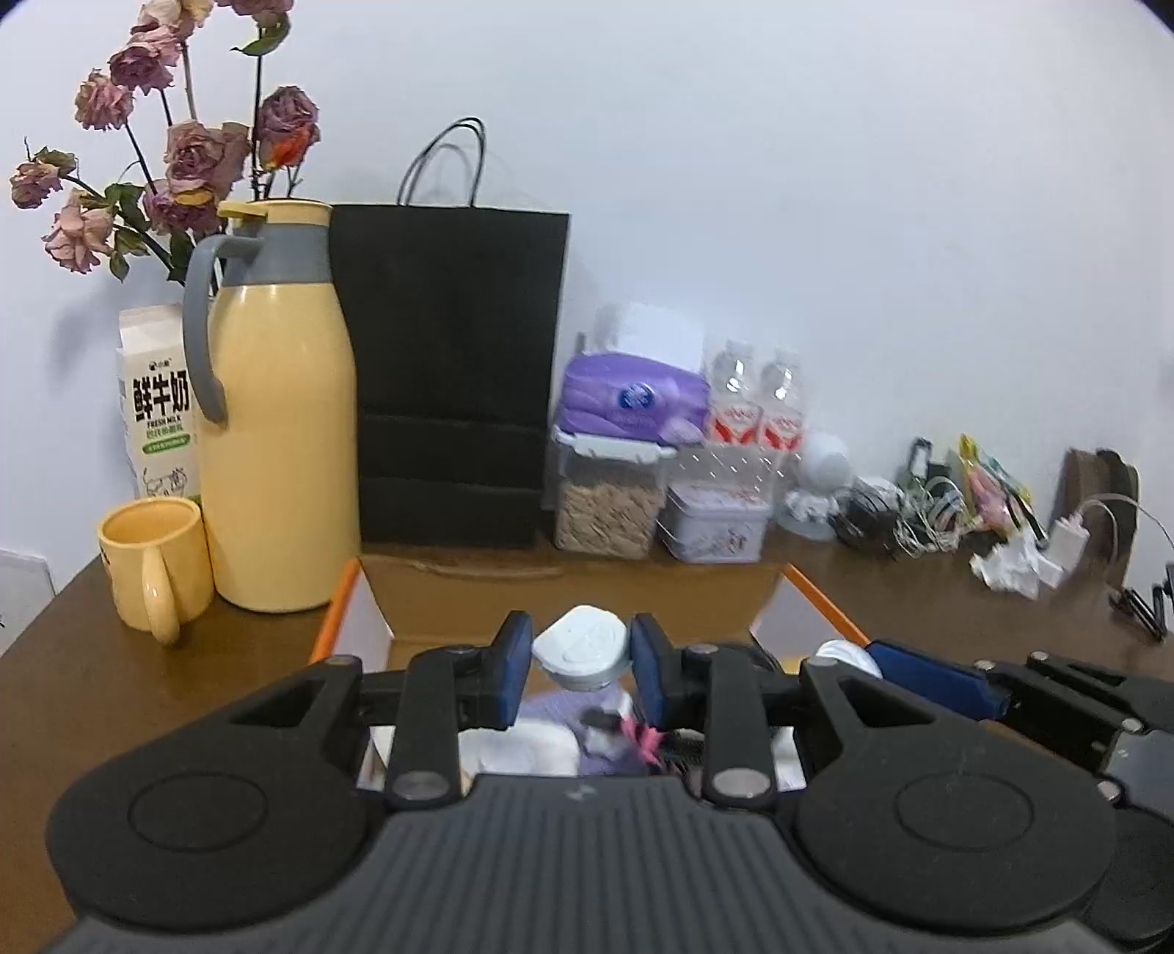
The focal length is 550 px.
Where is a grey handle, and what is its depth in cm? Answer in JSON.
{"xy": [218, 246], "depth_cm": 26.4}
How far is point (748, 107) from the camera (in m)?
0.523
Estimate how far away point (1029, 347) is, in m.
0.701
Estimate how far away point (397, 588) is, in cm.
36.2
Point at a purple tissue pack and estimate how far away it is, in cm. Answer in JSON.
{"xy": [613, 395], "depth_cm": 49.3}
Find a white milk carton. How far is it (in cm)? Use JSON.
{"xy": [152, 369], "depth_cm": 37.2}
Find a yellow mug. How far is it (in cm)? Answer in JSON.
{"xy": [169, 571], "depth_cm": 31.6}
